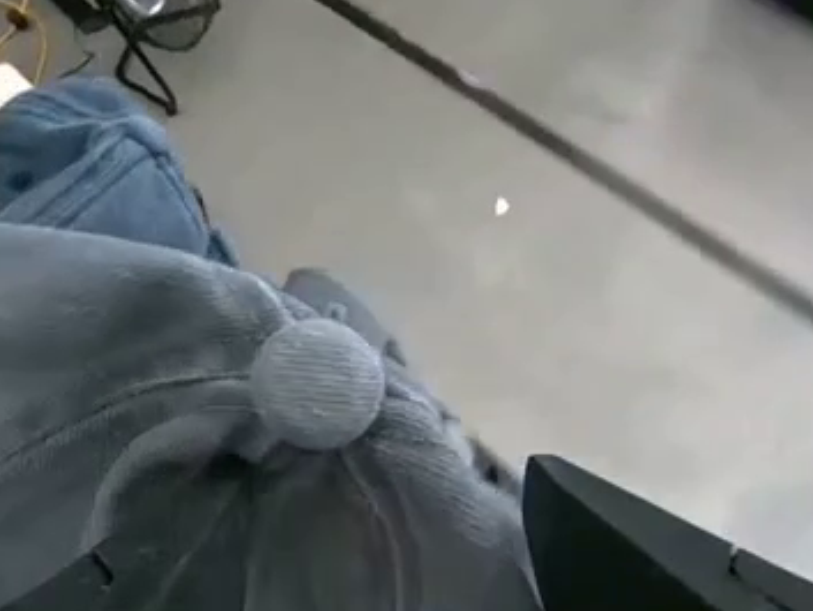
1. How far left or right of the fingertips is the grey hat?
left by 51 millimetres
2. distance from camera to the grey hat?
118 millimetres
